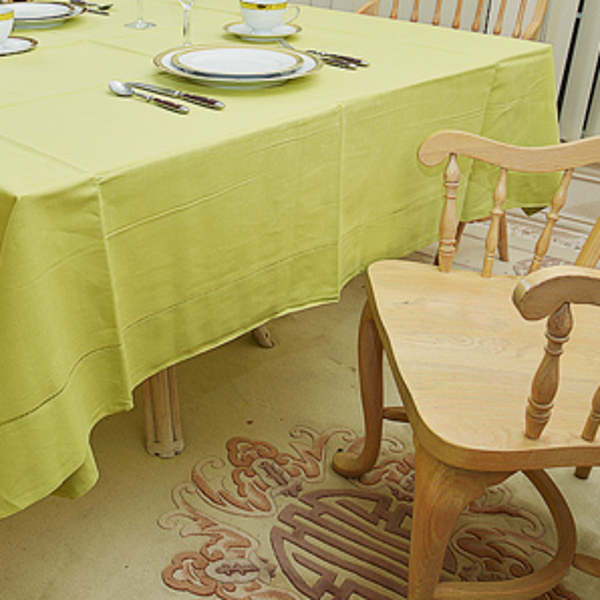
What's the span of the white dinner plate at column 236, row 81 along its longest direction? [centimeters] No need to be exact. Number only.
28
